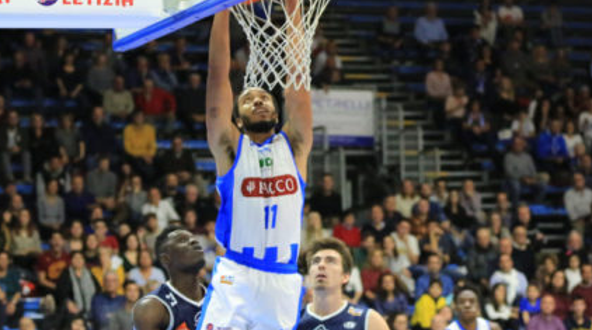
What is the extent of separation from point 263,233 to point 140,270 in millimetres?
7899

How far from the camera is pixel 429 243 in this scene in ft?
57.8

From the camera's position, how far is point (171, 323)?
7.92 m

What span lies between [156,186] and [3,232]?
7.53 feet

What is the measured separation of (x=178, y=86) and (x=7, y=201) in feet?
13.9

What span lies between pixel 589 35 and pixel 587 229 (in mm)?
7924

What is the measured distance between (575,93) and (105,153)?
8436mm

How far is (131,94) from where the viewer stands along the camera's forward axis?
19779 millimetres

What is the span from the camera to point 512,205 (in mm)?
20133

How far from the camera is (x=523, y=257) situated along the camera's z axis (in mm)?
17613

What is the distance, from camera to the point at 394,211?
1802 cm

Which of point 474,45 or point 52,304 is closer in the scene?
point 52,304

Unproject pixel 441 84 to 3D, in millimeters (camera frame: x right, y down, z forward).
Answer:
(2333, -1284, 22741)

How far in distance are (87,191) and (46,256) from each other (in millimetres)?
1847

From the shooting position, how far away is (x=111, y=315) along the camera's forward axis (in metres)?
14.2

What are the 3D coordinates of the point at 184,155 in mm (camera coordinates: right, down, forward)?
(-1454, -128, 18388)

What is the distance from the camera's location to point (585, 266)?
1724 cm

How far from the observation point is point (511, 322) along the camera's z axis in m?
16.0

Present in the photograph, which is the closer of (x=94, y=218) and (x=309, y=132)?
(x=309, y=132)

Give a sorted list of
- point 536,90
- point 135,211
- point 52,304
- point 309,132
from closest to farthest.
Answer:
point 309,132, point 52,304, point 135,211, point 536,90

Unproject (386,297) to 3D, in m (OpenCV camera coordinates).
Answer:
(1.02, 1.48, 15.82)

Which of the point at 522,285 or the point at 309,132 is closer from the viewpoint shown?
the point at 309,132

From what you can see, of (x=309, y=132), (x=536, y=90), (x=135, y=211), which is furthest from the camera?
(x=536, y=90)
